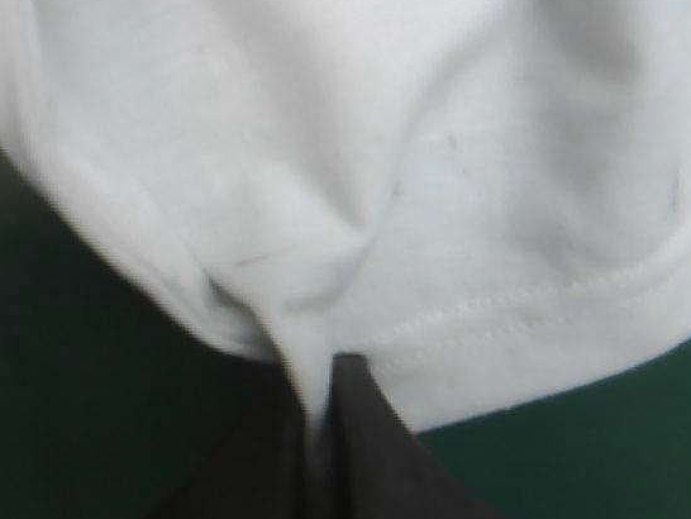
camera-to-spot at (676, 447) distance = 5.3 inches
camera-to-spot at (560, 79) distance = 4.4 inches
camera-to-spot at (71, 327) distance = 4.1 inches
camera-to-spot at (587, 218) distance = 4.5 inches
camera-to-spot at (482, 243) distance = 4.5 inches
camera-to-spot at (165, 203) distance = 4.1 inches
